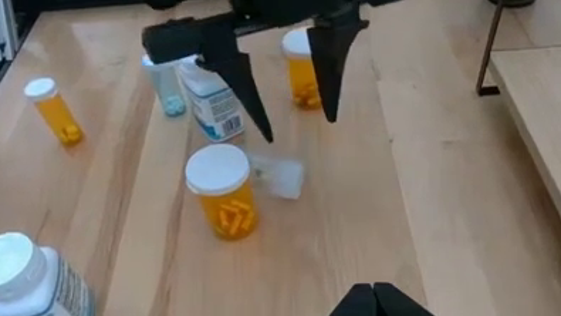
Find the true width of the white cap at (218, 170). (Unit: centimetres) Round it. Answer: About 4 centimeters.
Distance of the bottle at (34, 291) from the lens in centimetres? Round it. Answer: About 27 centimeters.
Find the real distance, not the image one, between the white cap at (218, 170) and the bottle at (34, 291). (Unit: centimetres) Round it. Answer: About 14 centimeters.
